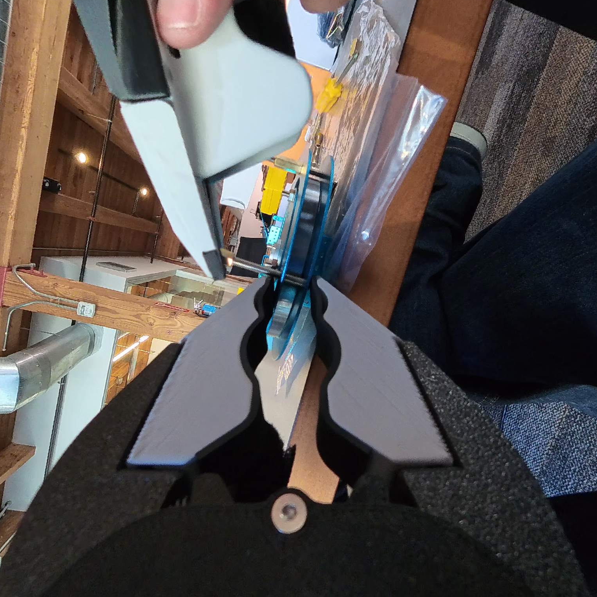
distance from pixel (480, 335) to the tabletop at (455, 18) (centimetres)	23.4
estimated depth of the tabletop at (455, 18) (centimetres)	13.5
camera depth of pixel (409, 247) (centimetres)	14.7
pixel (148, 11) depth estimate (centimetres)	8.5
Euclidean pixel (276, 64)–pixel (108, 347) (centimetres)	494.1
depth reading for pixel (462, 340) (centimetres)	30.4
